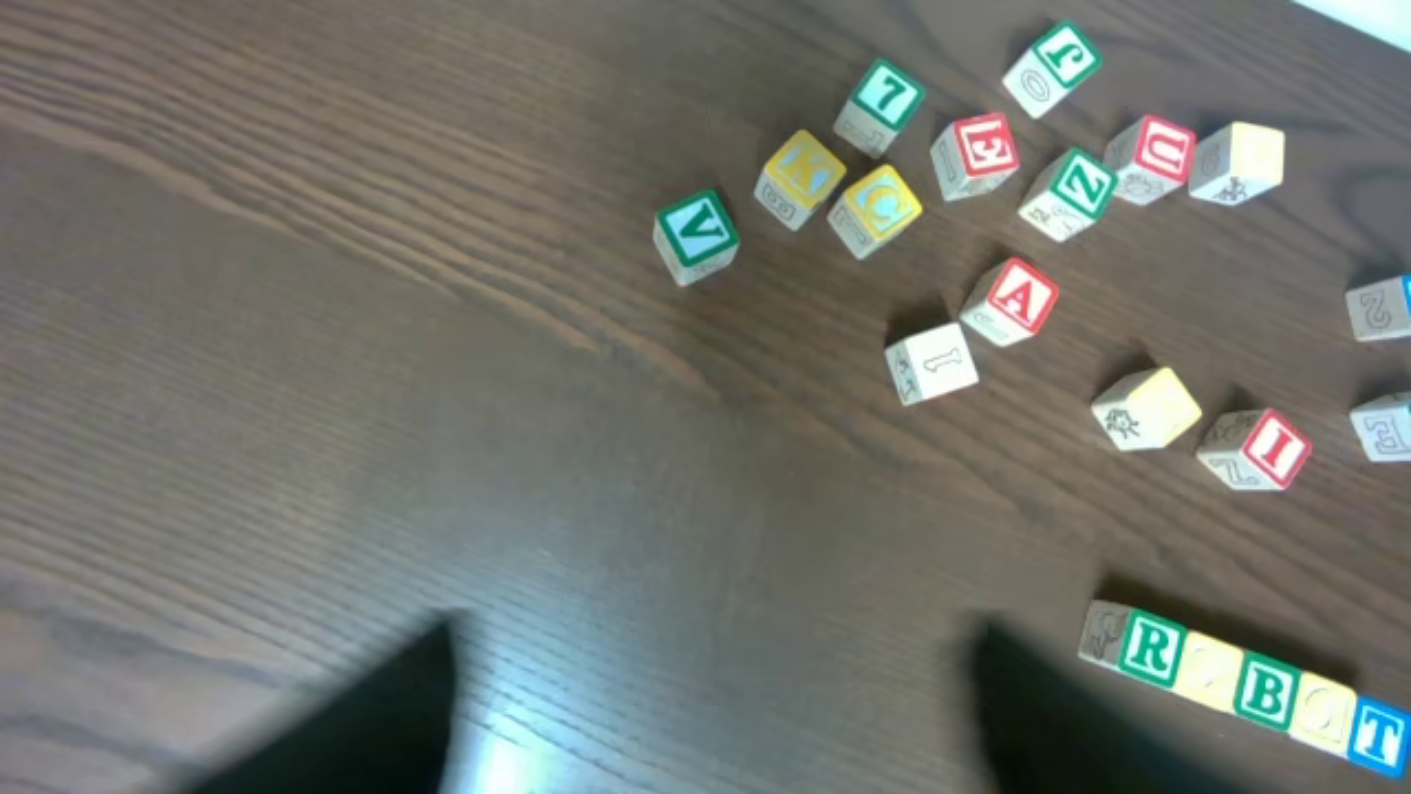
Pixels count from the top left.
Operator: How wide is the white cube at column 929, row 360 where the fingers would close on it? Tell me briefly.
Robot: Looks like 1.4 inches.
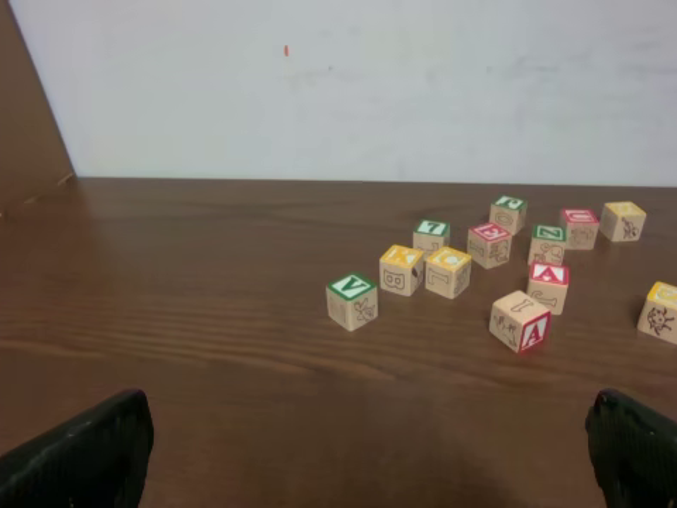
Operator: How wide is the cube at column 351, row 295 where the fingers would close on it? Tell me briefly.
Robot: Looks like 1.7 inches.
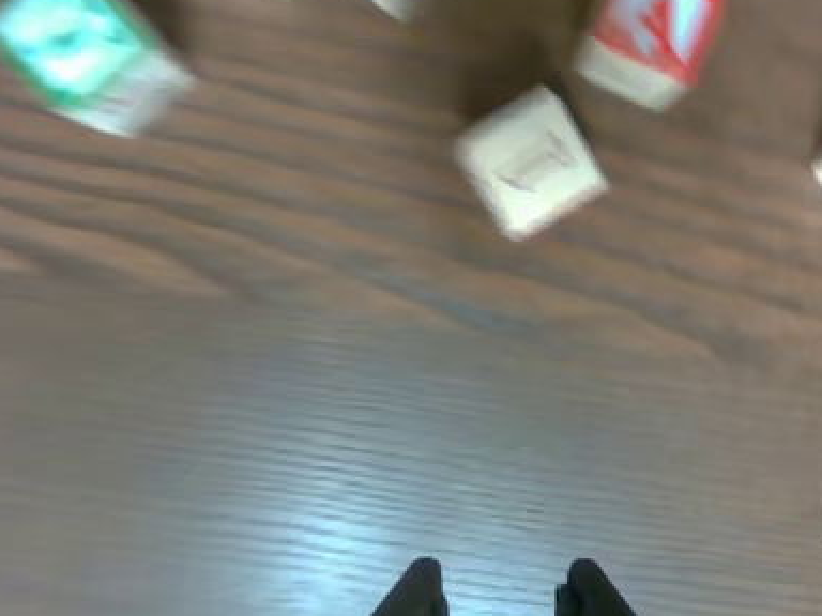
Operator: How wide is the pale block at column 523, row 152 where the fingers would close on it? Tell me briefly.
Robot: Looks like 1.3 inches.
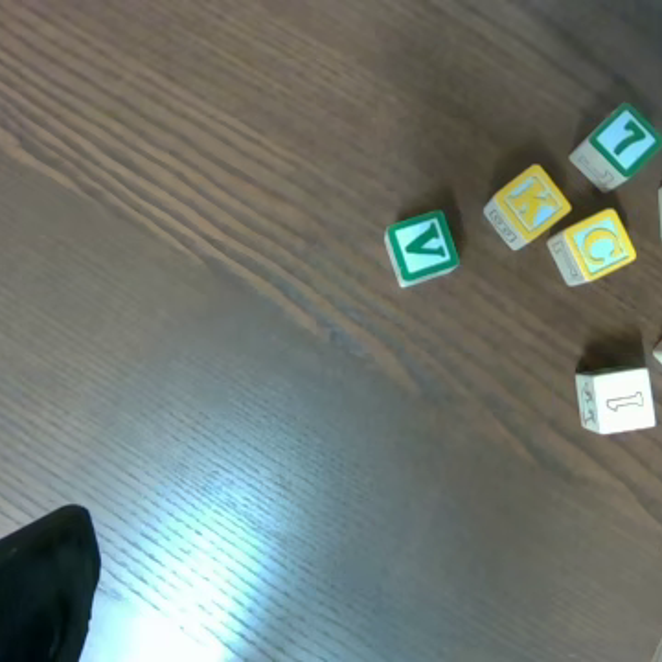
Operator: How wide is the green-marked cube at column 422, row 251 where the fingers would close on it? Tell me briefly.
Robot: Looks like 1.3 inches.
